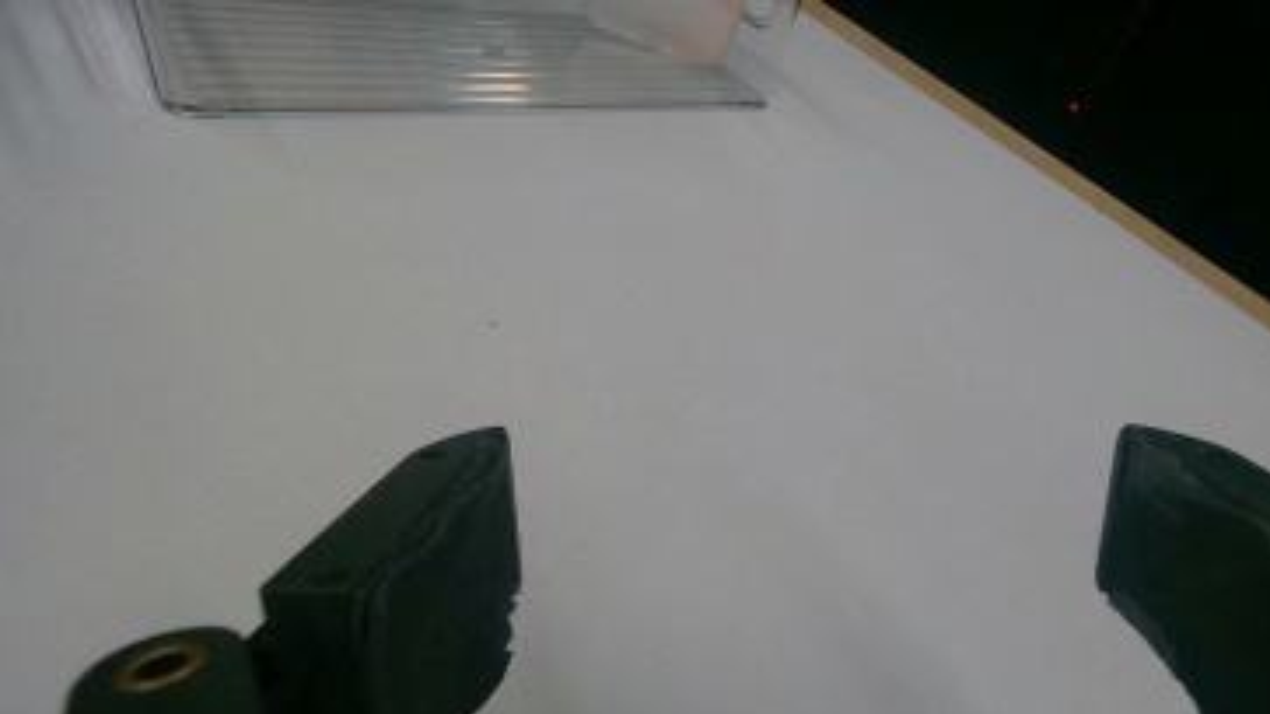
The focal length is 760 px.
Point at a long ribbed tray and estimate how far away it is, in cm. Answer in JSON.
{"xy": [250, 57], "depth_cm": 26.9}
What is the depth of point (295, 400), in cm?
17.6
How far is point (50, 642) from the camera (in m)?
0.128
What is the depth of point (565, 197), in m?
0.269
